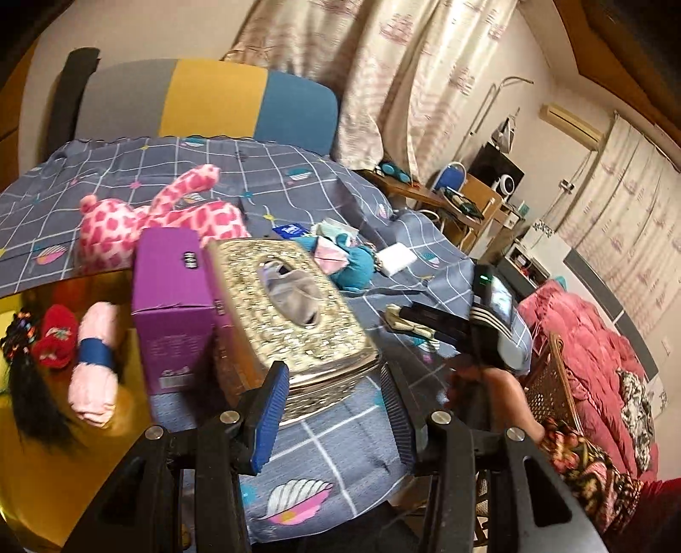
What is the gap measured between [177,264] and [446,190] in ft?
6.714

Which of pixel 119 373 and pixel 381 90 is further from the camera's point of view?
pixel 381 90

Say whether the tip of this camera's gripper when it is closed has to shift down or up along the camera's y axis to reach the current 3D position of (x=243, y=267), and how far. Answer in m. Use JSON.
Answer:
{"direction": "up", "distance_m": 0.060}

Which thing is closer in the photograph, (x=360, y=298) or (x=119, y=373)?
(x=119, y=373)

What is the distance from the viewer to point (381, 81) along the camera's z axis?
94.5 cm

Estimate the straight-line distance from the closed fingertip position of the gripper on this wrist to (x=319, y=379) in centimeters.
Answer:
4.9

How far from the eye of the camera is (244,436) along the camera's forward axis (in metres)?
0.071

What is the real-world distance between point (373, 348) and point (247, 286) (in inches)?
4.58

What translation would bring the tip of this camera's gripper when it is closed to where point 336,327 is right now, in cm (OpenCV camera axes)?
(0.2, -1.0, 7.8)

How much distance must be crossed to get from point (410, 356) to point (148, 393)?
0.342 meters

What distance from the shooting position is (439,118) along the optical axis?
1.263m

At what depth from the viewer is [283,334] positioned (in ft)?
0.598

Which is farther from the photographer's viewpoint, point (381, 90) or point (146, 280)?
point (381, 90)

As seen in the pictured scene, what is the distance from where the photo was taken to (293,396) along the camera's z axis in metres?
0.169

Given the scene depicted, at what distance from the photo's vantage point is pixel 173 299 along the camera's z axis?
0.497 feet

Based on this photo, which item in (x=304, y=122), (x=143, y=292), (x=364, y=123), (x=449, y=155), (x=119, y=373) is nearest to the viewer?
(x=143, y=292)

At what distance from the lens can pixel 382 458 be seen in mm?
240

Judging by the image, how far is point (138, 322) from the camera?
0.444 ft

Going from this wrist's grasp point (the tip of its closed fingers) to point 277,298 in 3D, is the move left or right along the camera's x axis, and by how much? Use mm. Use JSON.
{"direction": "left", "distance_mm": 45}

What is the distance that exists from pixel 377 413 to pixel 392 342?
0.130m

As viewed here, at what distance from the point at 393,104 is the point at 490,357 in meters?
1.370

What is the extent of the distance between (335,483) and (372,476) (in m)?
0.044

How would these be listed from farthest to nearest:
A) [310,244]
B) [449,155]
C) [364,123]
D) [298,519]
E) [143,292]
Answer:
[449,155] > [364,123] > [310,244] > [298,519] > [143,292]

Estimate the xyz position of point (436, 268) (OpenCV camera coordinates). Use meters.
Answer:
(0.271, -0.077, 0.652)

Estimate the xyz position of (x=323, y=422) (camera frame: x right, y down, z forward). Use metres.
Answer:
(-0.011, 0.128, 0.247)

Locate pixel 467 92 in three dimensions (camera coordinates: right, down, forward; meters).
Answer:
(0.867, -1.340, 1.147)

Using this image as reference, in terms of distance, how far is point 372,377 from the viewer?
1.029 ft
